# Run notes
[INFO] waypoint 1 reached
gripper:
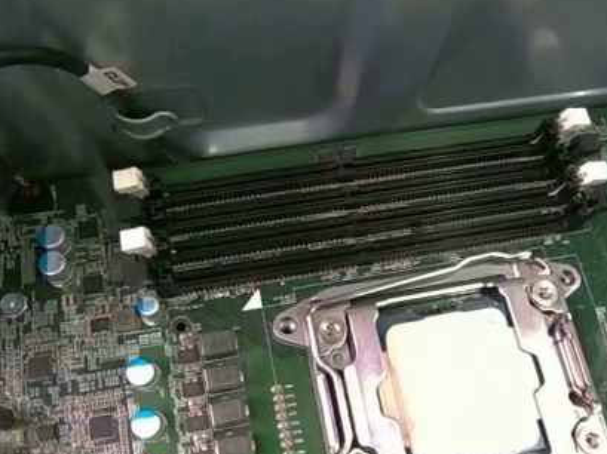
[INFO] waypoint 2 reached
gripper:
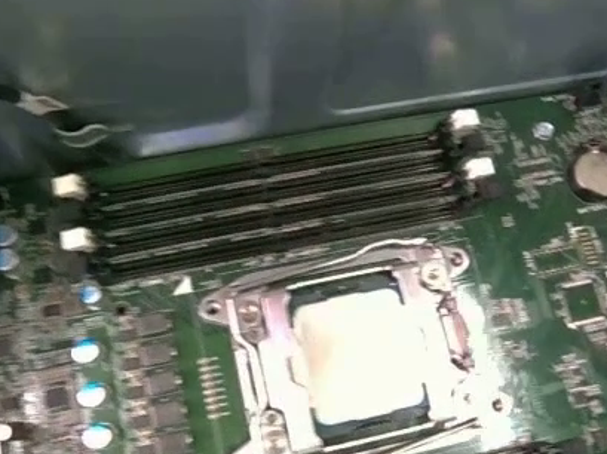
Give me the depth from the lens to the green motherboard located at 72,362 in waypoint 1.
Estimated at 174 millimeters.
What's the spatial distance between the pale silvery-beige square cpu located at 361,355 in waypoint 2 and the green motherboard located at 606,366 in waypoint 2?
It comes to 96 millimeters.
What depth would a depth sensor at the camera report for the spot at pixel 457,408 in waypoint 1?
Somewhere near 167 millimeters.
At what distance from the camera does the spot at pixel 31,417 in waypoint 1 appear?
Approximately 166 millimeters.
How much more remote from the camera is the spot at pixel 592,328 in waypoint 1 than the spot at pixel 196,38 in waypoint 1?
My estimate is 29 millimeters.
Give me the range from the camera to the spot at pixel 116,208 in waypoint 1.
176 millimeters or so.
